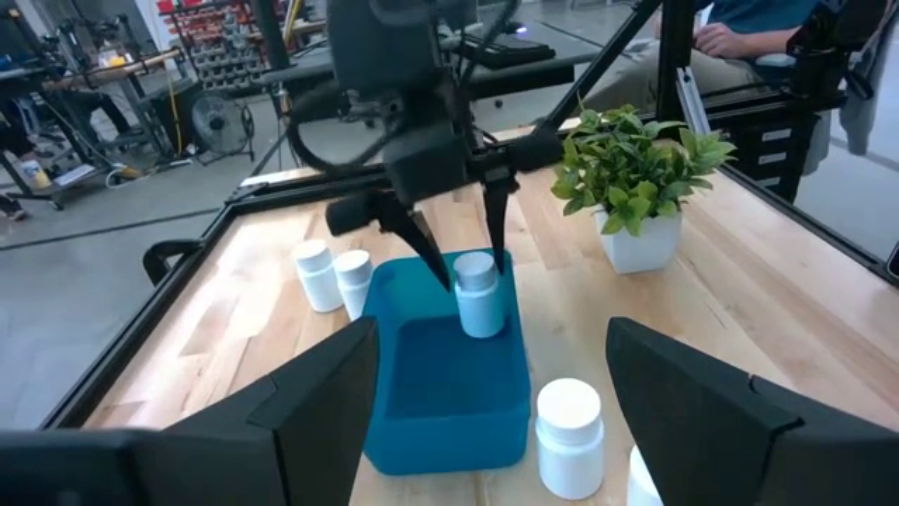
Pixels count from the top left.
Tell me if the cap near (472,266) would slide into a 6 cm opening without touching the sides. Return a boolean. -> true
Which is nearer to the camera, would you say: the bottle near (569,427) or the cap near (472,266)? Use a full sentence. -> Of the bottle near (569,427) and the cap near (472,266), the shallower in depth is the bottle.
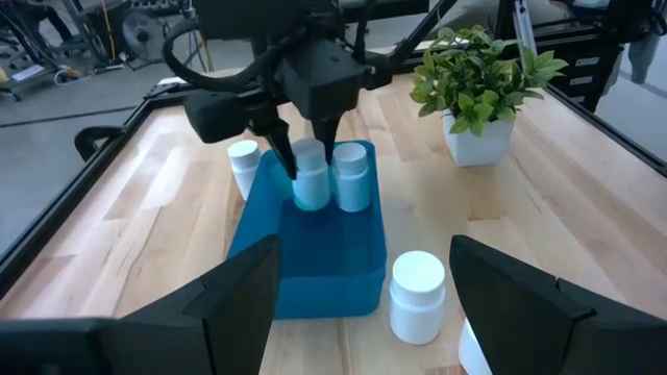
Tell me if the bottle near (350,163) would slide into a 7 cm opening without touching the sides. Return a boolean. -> true
